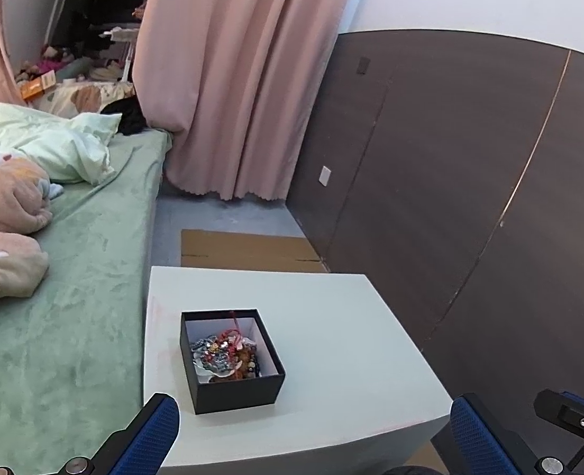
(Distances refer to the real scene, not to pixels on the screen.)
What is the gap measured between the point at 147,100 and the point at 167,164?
42.7 cm

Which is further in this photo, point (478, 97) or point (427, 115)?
point (427, 115)

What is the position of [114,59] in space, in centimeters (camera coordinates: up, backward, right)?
(148.9, -204.1, -140.4)

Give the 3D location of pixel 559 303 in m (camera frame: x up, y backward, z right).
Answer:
(-0.114, -0.532, 0.592)

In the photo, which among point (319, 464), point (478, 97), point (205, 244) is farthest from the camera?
point (205, 244)

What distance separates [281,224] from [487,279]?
1297 millimetres

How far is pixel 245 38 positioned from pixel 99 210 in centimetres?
128.6

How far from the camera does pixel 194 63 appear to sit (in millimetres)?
1448

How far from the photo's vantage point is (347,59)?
1565 millimetres

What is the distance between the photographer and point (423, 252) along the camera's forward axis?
978mm

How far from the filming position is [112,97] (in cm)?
147.4

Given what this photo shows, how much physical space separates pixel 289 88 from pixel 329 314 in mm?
1500

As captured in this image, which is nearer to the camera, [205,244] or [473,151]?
[473,151]

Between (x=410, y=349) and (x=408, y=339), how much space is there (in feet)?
0.090

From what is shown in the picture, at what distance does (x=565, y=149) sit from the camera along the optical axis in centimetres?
54.7

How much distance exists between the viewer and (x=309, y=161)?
1.866 m

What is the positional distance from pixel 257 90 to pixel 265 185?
1.884 feet

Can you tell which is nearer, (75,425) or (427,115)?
(75,425)

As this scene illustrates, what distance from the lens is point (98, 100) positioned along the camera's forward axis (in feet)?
4.782

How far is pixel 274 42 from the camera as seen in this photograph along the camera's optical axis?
1521mm

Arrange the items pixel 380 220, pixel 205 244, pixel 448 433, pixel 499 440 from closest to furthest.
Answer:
pixel 499 440
pixel 448 433
pixel 380 220
pixel 205 244

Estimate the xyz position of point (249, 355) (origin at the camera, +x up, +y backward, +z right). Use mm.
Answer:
(-143, -379, -54)

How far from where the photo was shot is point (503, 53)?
0.709 metres
